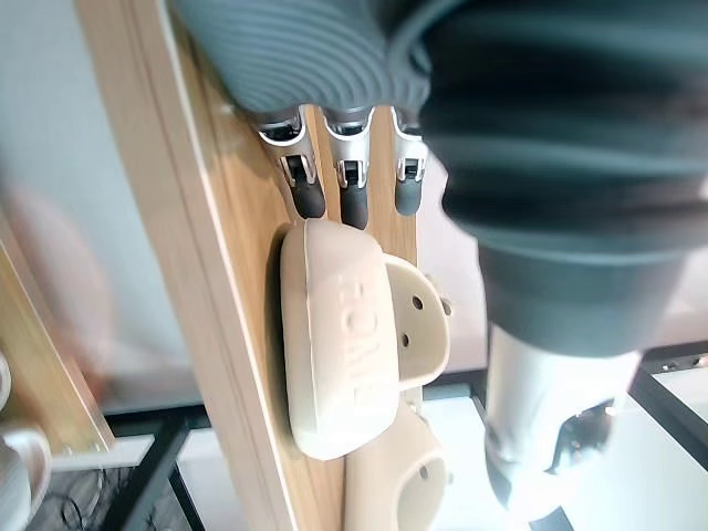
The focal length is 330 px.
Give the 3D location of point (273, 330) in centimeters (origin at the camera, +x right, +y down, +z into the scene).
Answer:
(-2.7, 1.6, 10.0)

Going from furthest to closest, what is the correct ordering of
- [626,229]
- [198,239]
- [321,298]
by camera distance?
[321,298], [198,239], [626,229]

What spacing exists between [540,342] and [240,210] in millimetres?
74

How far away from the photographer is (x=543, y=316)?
0.208 feet

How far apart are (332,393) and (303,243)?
0.145ft

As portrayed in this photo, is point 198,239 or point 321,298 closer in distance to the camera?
point 198,239

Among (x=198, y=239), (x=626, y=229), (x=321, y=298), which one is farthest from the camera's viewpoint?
(x=321, y=298)

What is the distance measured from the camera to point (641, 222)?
0.048 meters

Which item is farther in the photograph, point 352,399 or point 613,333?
point 352,399

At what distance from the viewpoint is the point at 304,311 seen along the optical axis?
9.4 centimetres

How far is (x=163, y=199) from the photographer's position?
7.0 centimetres

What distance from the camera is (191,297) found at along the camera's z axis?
79mm

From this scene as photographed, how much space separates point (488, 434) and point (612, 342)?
0.057 metres

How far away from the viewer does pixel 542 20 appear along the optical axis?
0.036 metres

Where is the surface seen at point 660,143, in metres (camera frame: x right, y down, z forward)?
(0.040, -0.018, 0.044)

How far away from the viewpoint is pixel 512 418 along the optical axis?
84 mm

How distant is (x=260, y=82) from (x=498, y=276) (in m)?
0.061

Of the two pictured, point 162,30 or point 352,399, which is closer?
point 162,30

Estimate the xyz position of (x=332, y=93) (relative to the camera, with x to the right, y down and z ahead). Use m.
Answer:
(-0.006, -0.039, 0.070)

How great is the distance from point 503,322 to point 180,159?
7.5 cm

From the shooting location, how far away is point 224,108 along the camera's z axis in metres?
0.074

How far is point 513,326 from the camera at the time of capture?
7.0 cm

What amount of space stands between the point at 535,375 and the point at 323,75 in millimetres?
76
